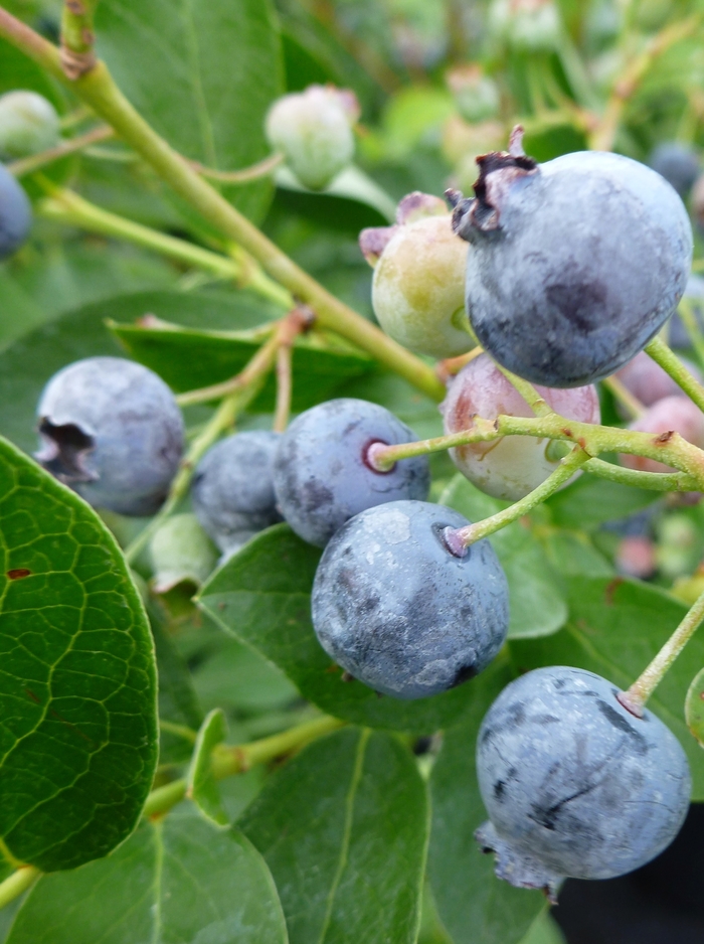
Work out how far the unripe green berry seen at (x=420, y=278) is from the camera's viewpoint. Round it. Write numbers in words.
Nine centimetres

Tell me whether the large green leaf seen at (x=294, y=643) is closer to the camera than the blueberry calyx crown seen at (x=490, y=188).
No

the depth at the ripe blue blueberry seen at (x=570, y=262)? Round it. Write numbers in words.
Seven centimetres

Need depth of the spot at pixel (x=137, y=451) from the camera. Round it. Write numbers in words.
Eleven centimetres

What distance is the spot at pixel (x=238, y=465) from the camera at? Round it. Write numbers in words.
Ten centimetres

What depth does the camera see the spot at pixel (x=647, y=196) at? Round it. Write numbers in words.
Seven centimetres

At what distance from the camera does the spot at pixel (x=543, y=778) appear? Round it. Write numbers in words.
Eight centimetres

